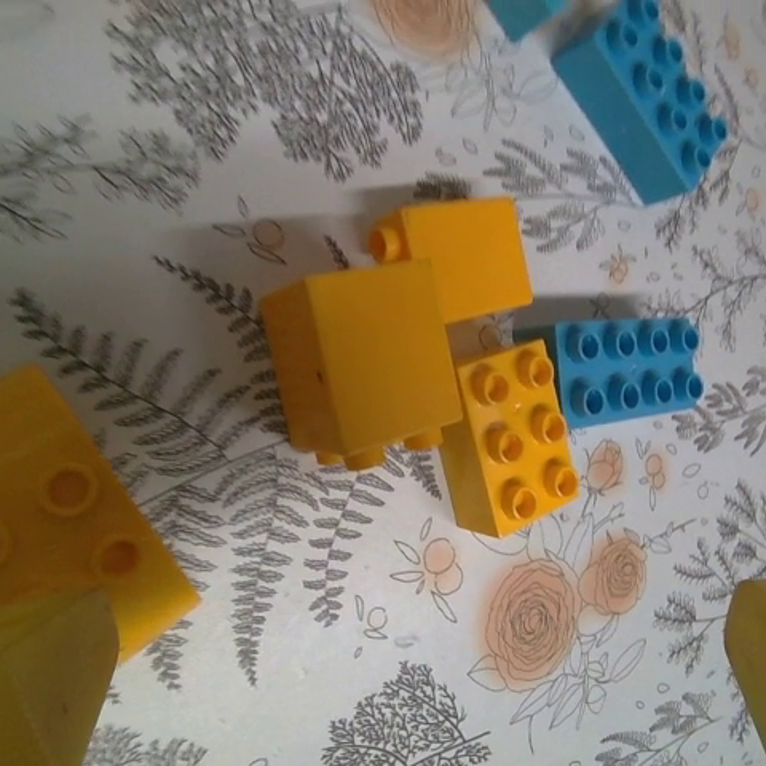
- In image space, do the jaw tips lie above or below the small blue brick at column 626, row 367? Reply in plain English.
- In the image, the jaw tips are below the small blue brick at column 626, row 367.
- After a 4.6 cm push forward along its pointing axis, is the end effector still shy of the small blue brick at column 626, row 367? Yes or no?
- yes
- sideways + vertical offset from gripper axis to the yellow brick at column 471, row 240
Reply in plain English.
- 1.4 cm to the right and 3.3 cm up to line up with the yellow brick at column 471, row 240.
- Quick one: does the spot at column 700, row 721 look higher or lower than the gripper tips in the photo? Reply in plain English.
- In the photo, the spot at column 700, row 721 appears lower than the gripper tips.
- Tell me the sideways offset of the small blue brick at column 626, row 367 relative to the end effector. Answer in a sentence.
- My estimate is 6.5 cm to the right.
